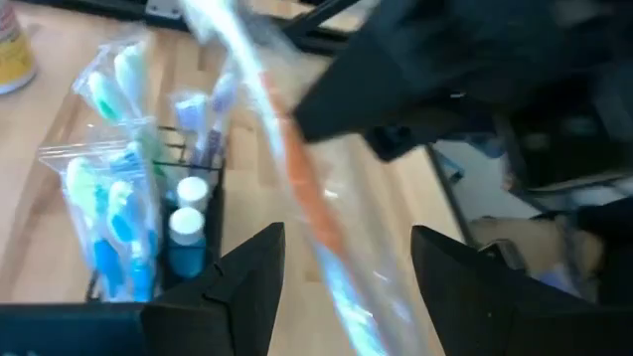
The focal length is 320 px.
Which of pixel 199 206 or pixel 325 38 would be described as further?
pixel 325 38

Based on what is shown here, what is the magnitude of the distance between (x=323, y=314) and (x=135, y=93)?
25.3 cm

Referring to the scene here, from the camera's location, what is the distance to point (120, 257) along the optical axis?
18.3 cm

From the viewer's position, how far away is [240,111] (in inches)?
17.48

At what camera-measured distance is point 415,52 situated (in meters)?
0.081

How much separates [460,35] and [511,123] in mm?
51

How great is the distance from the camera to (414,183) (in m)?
0.454

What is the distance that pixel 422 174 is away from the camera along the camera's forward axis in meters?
0.468

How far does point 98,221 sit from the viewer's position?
0.154 metres

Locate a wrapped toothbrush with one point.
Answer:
(298, 188)

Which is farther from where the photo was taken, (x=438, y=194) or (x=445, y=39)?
(x=438, y=194)

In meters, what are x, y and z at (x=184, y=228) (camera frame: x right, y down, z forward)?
(-0.093, 0.035, 0.227)

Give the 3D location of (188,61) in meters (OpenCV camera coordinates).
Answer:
(-0.187, -0.170, 0.470)

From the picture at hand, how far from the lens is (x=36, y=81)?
381 millimetres

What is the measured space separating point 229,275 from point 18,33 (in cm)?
45.0

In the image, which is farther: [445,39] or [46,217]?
[46,217]

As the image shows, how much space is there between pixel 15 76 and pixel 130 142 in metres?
0.340

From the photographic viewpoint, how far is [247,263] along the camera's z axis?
0.076 metres
